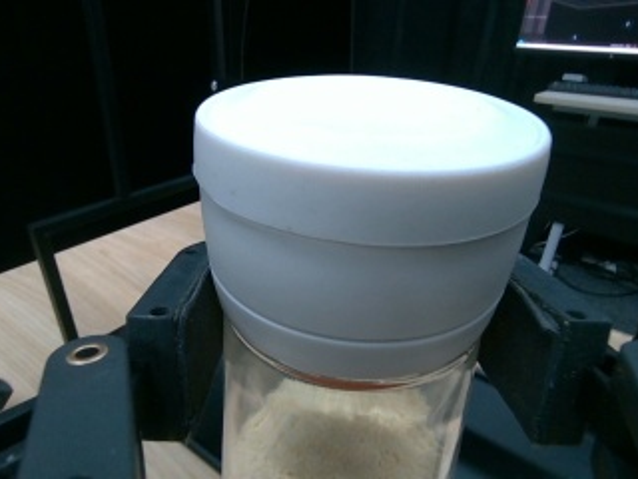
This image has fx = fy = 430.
Taking depth into account, the point at (150, 414) and the point at (589, 334) are 2.9 inches apart.
The point at (583, 412) appears at a camera distance of 2.8 inches.
Along the camera's viewing axis, the point at (270, 370) is 2.9 inches out.
In the real scene, the point at (457, 50) and the point at (270, 370) are separated by 91.1 inches, point to point.
The point at (310, 300) is at a depth of 2.4 inches.
